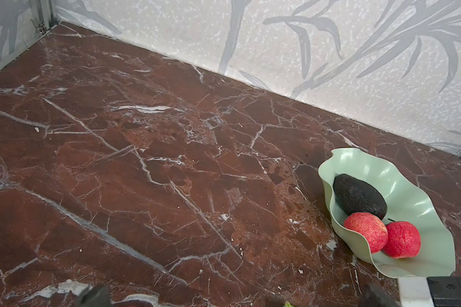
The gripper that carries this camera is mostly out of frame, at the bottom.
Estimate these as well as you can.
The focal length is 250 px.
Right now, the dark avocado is 0.372 m from the gripper tips.
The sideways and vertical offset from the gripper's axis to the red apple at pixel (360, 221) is 0.190 m right and 0.158 m down.
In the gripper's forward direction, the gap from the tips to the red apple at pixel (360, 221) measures 0.227 m.
